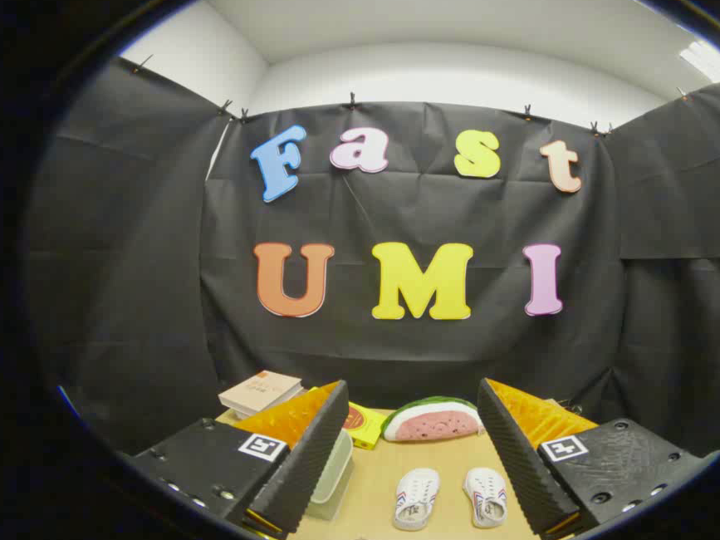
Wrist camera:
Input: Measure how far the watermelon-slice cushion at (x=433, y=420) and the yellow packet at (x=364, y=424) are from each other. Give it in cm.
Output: In the real scene, the watermelon-slice cushion at (x=433, y=420) and the yellow packet at (x=364, y=424) are separated by 20 cm, point to point.
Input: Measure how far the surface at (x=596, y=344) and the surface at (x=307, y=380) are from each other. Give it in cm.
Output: In the real scene, the surface at (x=596, y=344) and the surface at (x=307, y=380) are separated by 123 cm, point to point.
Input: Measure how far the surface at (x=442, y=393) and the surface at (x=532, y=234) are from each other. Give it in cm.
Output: In the real scene, the surface at (x=442, y=393) and the surface at (x=532, y=234) are separated by 77 cm, point to point.
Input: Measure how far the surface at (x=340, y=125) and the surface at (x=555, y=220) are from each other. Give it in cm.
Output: In the real scene, the surface at (x=340, y=125) and the surface at (x=555, y=220) are separated by 99 cm, point to point.
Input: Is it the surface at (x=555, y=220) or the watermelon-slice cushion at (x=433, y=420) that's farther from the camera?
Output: Between the surface at (x=555, y=220) and the watermelon-slice cushion at (x=433, y=420), the greater distance from the camera belongs to the surface at (x=555, y=220).
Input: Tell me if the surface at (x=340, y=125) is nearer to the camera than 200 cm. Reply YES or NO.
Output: YES
